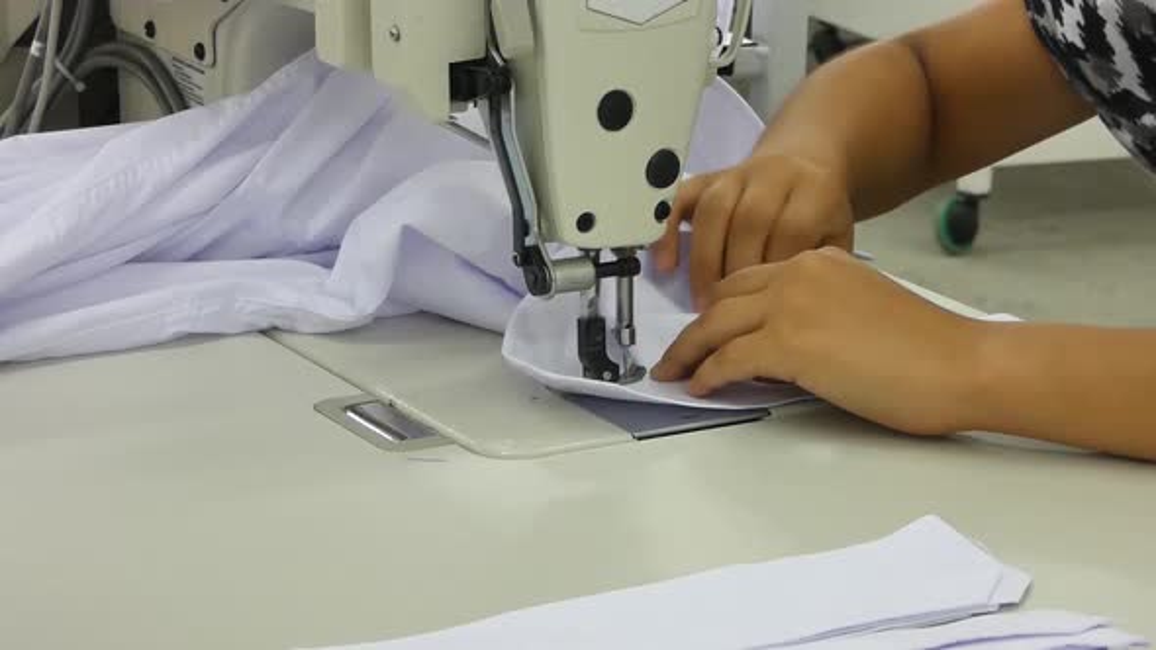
- the folded white fabric seen at [659, 331] depth (from camera) (m): 1.27
